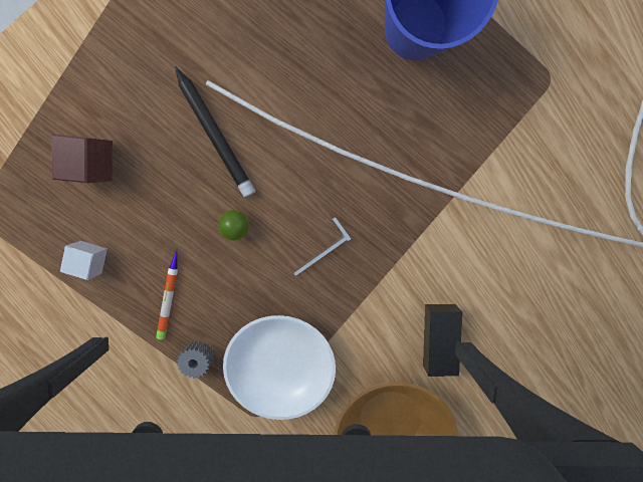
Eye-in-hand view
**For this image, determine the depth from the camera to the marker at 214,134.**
~35.9 centimeters

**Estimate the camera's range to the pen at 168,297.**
~39.1 centimeters

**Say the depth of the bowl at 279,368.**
~40.8 centimeters

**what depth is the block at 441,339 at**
~38.3 centimeters

